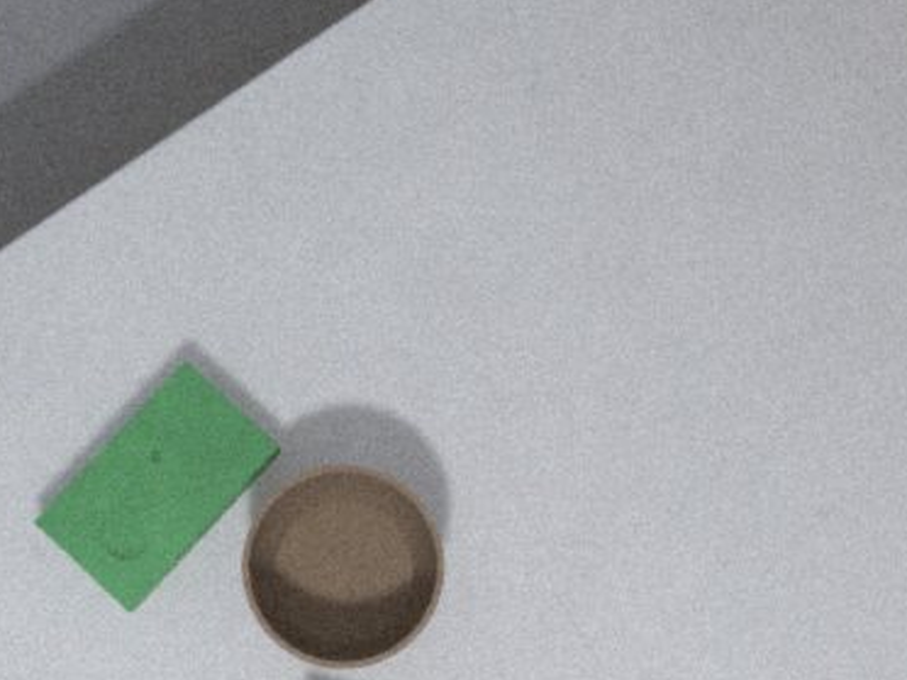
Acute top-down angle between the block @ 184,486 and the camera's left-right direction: 48°
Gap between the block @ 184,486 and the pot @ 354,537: 2.0cm
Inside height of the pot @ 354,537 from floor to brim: 5.7cm
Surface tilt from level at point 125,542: 1°
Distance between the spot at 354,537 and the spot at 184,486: 9.5cm
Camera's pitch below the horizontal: 79°
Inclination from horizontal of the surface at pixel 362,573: 0°
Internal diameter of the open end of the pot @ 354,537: 9.4cm
